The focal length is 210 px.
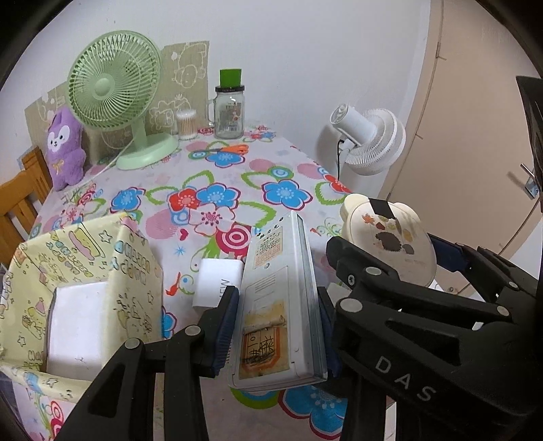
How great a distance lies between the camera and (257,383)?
0.255 ft

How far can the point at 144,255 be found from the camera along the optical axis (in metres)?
0.168

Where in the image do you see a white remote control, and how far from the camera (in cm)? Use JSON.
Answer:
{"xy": [281, 302], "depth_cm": 10.0}

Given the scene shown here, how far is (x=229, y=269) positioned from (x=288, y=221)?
0.295ft

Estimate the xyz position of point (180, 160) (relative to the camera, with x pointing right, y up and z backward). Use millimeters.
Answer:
(-202, 166, -400)

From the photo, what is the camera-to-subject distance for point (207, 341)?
2.80 inches

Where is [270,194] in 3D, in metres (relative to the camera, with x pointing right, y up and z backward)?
(-0.004, 0.070, -0.336)

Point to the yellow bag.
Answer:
(81,271)

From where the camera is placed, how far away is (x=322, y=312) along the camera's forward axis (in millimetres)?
92

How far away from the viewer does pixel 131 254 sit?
141 millimetres

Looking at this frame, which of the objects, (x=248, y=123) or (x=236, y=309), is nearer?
(x=236, y=309)

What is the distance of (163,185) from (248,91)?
0.424 meters

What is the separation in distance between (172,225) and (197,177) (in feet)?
0.425

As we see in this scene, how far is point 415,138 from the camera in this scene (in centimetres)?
86.0

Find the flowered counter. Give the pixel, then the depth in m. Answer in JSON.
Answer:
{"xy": [237, 177], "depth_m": 0.363}

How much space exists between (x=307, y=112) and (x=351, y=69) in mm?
279

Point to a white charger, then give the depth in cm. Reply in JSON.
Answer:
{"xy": [217, 284], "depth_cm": 19.3}

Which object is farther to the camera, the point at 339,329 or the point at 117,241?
the point at 117,241

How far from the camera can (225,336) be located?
81mm

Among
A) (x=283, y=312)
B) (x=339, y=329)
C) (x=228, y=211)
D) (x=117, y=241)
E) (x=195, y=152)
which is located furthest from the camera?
(x=195, y=152)

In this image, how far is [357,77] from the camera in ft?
2.016
